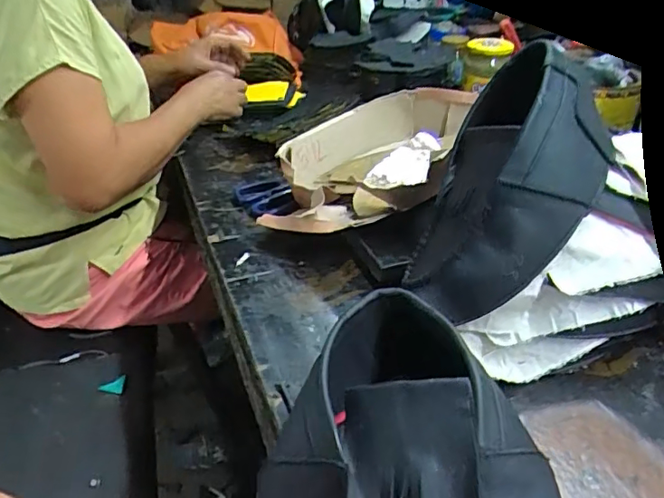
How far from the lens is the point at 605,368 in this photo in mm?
453

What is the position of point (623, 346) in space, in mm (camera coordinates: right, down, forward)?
(250, 83, 471)

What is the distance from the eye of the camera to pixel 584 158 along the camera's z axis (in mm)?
422

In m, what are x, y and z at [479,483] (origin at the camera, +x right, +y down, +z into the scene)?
(0.080, 0.128, 0.299)

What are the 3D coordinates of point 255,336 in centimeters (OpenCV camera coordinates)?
(-6.7, 7.7, 48.4)

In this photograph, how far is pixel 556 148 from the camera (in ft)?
1.362

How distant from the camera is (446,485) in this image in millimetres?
303

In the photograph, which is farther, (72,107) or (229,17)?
(229,17)

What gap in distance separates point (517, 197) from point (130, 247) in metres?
0.597

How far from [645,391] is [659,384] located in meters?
0.019

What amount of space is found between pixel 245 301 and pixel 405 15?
2.421ft

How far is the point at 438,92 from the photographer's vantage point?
74.7 centimetres

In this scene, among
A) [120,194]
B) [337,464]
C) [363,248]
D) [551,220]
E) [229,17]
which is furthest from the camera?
[229,17]

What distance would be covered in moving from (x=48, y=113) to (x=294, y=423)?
1.628 ft

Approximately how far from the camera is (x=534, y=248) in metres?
0.415

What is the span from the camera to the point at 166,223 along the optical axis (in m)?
0.843

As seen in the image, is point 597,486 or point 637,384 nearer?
point 597,486

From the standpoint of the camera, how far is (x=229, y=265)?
58.0 cm

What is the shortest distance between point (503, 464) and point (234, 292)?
12.47 inches

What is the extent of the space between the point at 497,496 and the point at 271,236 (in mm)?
372

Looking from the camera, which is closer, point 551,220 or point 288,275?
point 551,220

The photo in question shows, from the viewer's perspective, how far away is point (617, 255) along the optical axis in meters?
0.412

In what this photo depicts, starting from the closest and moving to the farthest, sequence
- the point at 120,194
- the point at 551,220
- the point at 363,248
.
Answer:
the point at 551,220 → the point at 363,248 → the point at 120,194
